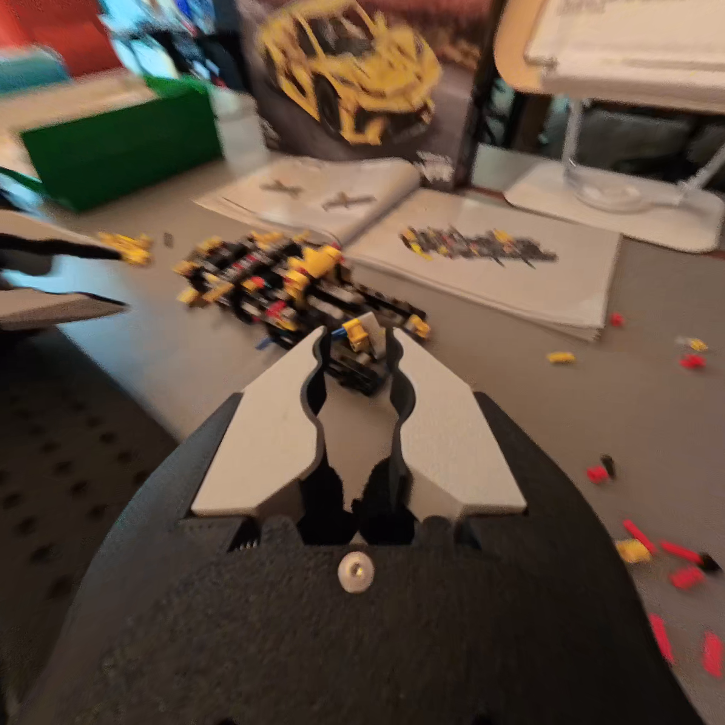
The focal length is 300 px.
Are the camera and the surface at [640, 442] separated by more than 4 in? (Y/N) Y
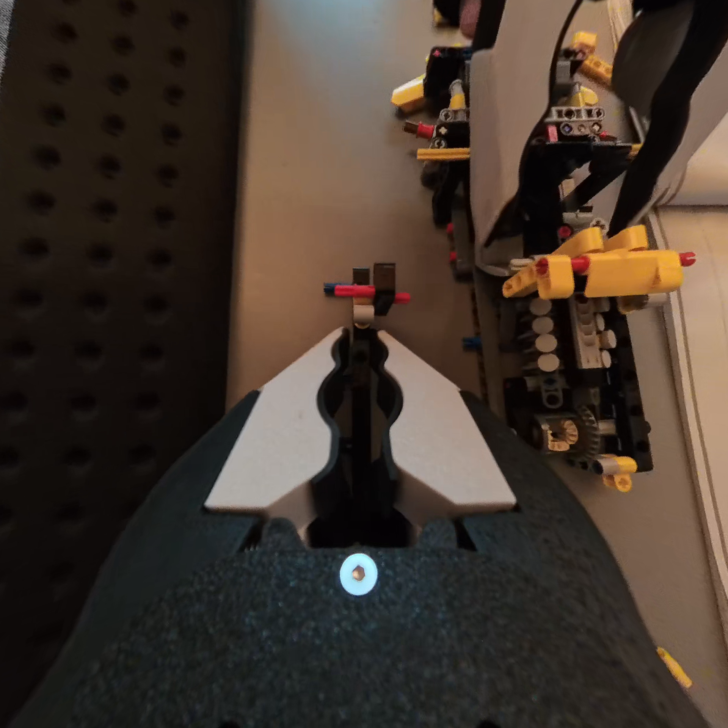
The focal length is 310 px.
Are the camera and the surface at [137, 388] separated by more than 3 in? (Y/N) Y
